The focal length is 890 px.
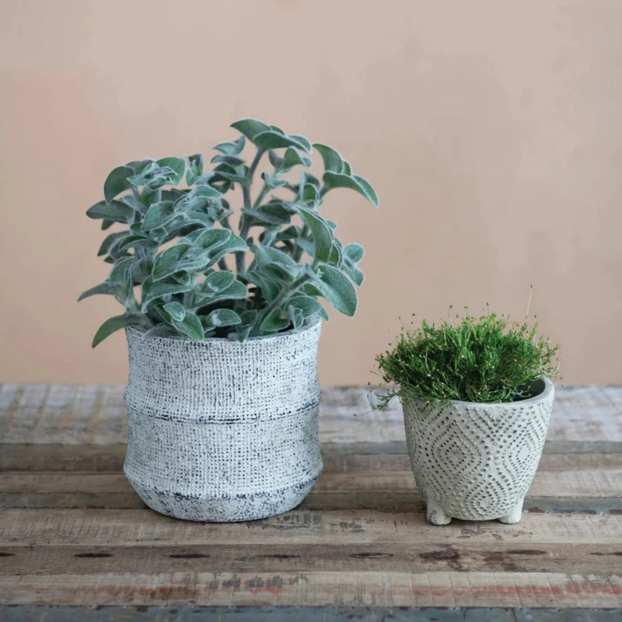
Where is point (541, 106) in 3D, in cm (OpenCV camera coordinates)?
(46, -40, 176)

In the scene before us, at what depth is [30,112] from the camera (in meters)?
1.71

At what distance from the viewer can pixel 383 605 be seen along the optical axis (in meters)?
0.72

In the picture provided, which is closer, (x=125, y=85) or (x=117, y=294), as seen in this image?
(x=117, y=294)

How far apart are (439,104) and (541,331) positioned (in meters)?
0.54

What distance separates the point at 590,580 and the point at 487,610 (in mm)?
109

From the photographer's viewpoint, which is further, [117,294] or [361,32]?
[361,32]

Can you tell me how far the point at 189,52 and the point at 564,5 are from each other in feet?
2.38

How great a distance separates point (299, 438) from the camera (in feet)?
2.90

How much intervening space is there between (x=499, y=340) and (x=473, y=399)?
0.08m

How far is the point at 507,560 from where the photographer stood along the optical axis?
31.3 inches

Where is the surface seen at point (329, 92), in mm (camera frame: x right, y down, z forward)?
(36, -423, 1720)

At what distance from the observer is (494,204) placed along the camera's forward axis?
1808 millimetres

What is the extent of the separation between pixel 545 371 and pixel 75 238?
118 cm

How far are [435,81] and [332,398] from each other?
788 millimetres

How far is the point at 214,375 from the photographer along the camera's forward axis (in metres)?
0.83

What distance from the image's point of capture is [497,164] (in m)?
1.79

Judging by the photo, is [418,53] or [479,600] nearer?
[479,600]

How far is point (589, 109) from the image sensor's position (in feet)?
5.82

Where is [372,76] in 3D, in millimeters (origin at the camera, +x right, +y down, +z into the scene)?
(118, -452, 1716)

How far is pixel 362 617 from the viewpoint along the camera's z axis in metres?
0.70
